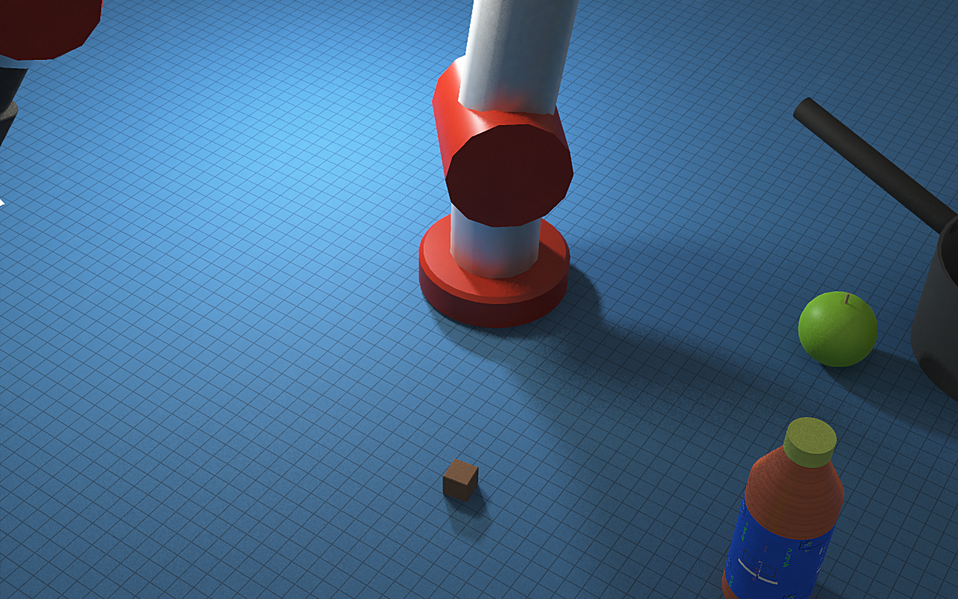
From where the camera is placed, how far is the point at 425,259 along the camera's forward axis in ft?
3.60

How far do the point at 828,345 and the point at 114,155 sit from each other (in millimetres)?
691

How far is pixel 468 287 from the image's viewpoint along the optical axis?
1073mm

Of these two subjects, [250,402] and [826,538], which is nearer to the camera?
[826,538]

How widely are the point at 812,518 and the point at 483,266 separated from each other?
0.38 m

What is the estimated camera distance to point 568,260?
1.11 metres

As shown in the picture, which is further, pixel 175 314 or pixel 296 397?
pixel 175 314

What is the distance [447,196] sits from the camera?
122.0 centimetres

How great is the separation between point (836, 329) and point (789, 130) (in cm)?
35.1

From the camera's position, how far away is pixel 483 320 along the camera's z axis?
3.537ft

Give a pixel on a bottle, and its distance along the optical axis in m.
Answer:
(786,517), 0.806 m

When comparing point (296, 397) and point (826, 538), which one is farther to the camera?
point (296, 397)

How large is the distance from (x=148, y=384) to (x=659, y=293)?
1.435ft

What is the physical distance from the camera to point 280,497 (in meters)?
0.95

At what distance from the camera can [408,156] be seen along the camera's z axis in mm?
1265

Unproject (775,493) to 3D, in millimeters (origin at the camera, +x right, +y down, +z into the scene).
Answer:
(185, 121, 807)

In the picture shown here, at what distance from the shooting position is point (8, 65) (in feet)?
2.85

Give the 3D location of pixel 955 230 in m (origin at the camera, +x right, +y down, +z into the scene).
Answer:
(0.394, -0.057, 1.072)
